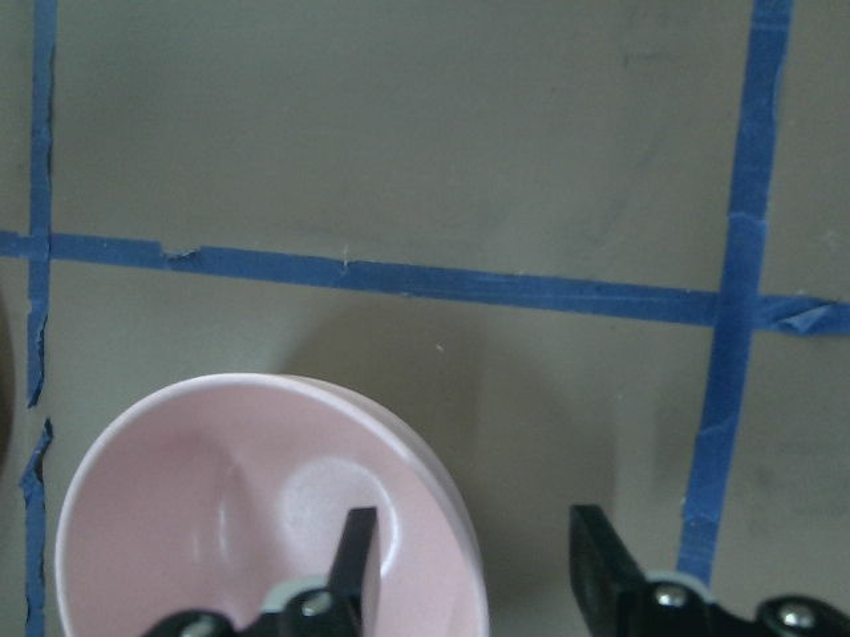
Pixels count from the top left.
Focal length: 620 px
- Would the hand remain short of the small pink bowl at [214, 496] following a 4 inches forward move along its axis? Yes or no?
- No.
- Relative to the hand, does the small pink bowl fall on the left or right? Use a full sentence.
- With respect to the fingers, the small pink bowl is located on the left.
